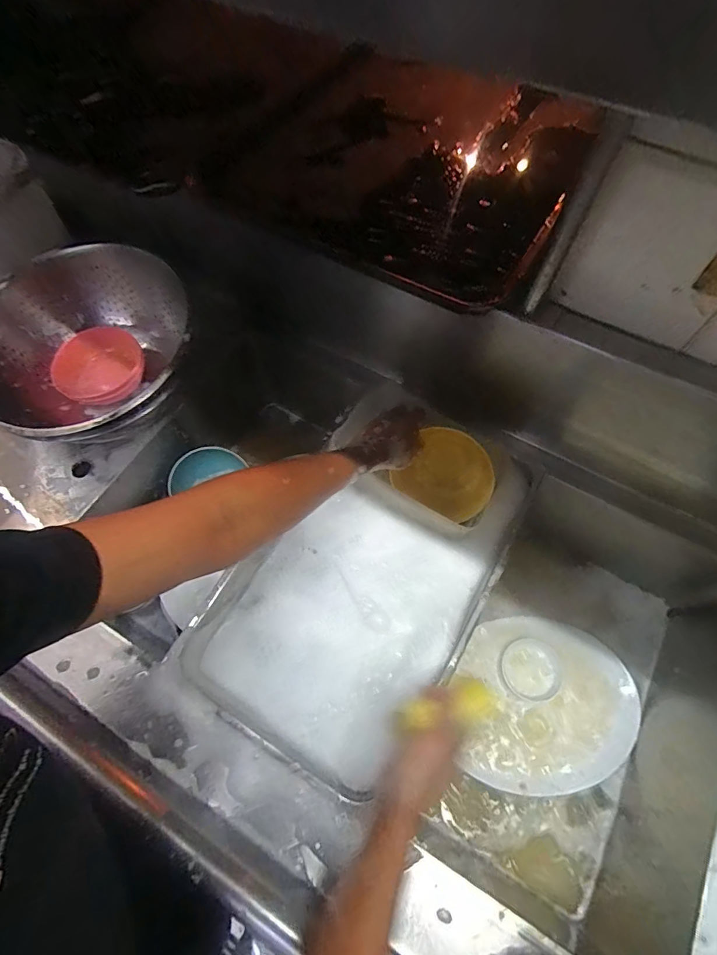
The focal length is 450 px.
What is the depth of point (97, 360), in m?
0.714
